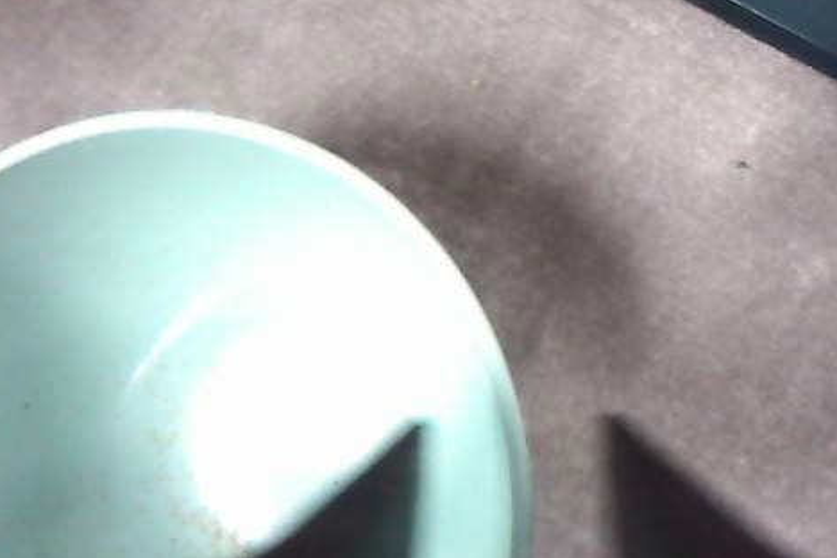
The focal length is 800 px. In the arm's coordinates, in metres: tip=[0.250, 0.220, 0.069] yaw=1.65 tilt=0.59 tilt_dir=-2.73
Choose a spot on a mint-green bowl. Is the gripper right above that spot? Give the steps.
Mint-green bowl: at (188, 319)
Going straight down, the gripper lands at: (517, 443)
Offset right in the image ≈ -0.076 m
Offset up in the image ≈ 0.023 m
Image right, in the arm's axes = (cos(yaw), sin(yaw)) = (cos(1.65), sin(1.65)) = (-0.079, 0.997)
Image up, in the arm's axes = (-sin(yaw), cos(yaw)) = (-0.997, -0.079)
Move = offset right · image right + offset up · image up = -0.076 · (-0.079, 0.997) + 0.023 · (-0.997, -0.079) = (-0.017, -0.078) m
Goal = tip + move = (0.250, 0.220) + (-0.017, -0.078) = (0.233, 0.142) m
Distance to move = √((-0.017)² + (-0.078)²) = 0.080 m
Lined up (within 0.02 m)? 0.080 ≥ 0.02, so no
